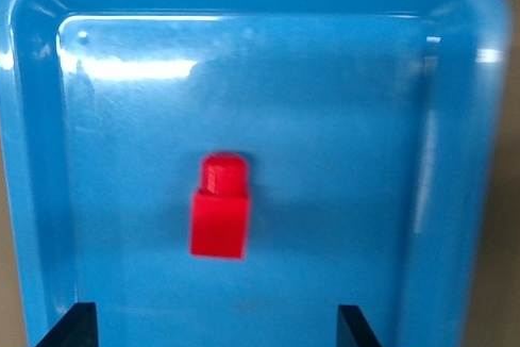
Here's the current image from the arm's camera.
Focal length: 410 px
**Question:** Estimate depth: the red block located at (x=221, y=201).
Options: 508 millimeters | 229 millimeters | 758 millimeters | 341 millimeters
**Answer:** 229 millimeters

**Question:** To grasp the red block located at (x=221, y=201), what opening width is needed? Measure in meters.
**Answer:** 0.031 meters.

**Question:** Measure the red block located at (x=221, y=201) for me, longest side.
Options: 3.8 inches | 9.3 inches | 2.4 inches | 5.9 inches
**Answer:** 2.4 inches

